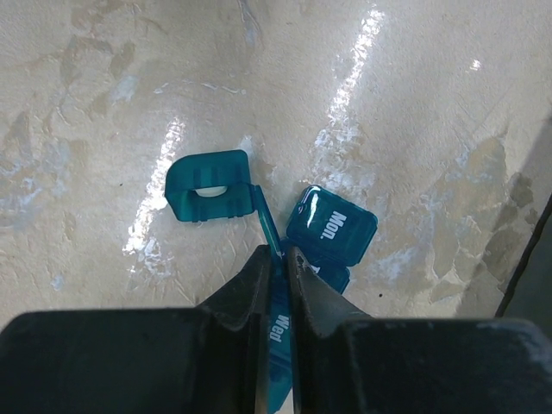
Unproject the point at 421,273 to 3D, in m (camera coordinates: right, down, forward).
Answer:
(0.079, 0.035, 0.192)

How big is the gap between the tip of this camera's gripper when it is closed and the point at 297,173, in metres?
0.050

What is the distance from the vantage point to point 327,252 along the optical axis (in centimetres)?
16.3

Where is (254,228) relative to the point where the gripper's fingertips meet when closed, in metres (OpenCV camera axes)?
(-0.014, -0.009, 0.033)

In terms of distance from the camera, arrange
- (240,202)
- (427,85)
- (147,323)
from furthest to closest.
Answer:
1. (427,85)
2. (240,202)
3. (147,323)

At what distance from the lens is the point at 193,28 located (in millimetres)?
169

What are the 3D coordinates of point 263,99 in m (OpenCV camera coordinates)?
(-0.010, -0.058, 0.175)

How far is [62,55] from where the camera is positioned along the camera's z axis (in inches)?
6.54

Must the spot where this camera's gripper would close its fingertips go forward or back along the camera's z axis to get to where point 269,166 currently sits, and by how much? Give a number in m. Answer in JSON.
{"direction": "forward", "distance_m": 0.030}

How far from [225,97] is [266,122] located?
24mm

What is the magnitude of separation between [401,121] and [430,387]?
0.171 metres

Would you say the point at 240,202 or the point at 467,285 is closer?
the point at 240,202

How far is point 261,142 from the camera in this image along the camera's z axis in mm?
177

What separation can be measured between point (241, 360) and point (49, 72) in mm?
182

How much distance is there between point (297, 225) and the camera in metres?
0.160

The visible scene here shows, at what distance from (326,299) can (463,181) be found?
0.457ft

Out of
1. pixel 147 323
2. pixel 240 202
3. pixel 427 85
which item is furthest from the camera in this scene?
pixel 427 85

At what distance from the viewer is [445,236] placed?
0.190 m

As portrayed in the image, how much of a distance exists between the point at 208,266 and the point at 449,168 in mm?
142

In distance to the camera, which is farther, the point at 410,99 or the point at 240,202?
the point at 410,99

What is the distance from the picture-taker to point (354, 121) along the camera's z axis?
0.179m

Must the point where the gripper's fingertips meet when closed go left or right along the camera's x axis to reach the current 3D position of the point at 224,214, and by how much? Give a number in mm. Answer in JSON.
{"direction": "left", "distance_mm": 26}

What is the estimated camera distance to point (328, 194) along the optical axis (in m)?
0.160

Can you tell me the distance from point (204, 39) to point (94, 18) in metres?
0.054

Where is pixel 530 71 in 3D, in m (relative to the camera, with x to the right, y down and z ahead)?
(0.135, -0.077, 0.182)

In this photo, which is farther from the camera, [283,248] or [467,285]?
[467,285]

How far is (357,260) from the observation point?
164mm
